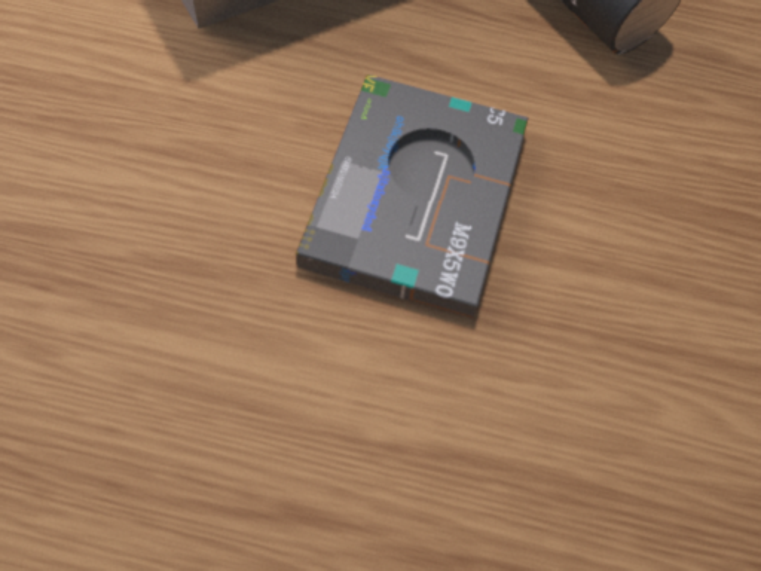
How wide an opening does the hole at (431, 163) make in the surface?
Approximately 2.8 centimetres
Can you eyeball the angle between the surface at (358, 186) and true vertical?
Approximately 90°
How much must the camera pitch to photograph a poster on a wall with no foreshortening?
Approximately 63°
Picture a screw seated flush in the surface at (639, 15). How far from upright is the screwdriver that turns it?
Approximately 90°
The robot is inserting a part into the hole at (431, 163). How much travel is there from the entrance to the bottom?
Approximately 0.5 centimetres
